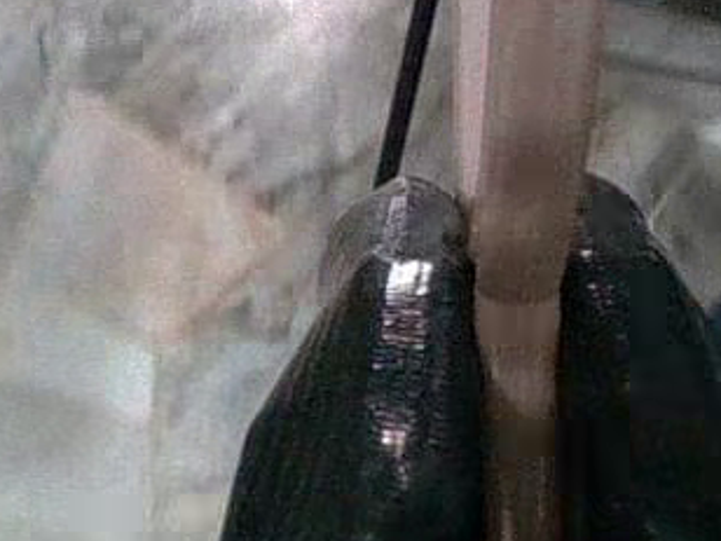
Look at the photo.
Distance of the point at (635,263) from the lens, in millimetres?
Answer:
Approximately 69mm.
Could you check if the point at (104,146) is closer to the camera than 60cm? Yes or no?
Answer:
no
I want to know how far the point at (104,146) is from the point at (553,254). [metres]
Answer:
Estimated: 1.065m.
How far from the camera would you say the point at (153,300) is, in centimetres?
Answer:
96.6cm.
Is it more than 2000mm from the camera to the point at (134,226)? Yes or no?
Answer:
no
